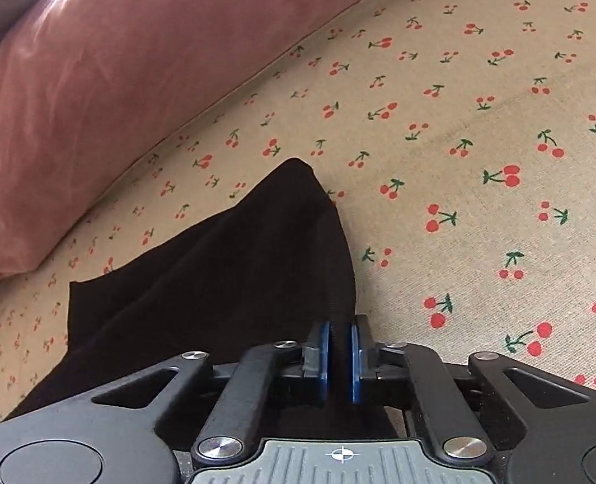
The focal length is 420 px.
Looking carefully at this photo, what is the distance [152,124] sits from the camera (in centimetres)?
29.0

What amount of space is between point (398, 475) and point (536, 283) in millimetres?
111

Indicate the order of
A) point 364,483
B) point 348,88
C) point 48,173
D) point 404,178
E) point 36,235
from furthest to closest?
1. point 36,235
2. point 48,173
3. point 348,88
4. point 404,178
5. point 364,483

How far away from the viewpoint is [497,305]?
0.143m

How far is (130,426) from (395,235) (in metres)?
0.140

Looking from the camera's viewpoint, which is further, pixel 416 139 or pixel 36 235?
pixel 36 235

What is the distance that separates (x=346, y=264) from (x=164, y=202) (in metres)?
0.173

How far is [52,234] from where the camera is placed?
1.095 ft

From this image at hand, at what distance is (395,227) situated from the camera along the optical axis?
0.603 ft

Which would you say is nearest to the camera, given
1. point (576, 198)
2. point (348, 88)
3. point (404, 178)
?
point (576, 198)

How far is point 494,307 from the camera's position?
0.144 m

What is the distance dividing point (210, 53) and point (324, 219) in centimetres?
16.2

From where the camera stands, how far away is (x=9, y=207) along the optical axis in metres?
0.292

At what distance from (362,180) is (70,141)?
0.711 ft

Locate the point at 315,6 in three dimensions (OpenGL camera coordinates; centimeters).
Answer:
(0.9, 16.8, -26.7)

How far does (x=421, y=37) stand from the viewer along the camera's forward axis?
0.242 m

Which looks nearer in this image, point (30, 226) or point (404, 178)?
point (404, 178)

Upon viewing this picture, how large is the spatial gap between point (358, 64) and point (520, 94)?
11.5 centimetres

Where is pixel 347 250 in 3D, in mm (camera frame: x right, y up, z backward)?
(21, -4, -173)

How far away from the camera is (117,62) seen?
0.248m

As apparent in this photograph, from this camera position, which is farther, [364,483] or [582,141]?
[582,141]

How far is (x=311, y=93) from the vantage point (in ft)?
0.879

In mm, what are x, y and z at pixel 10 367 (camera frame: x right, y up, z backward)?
(-272, -118, -313)
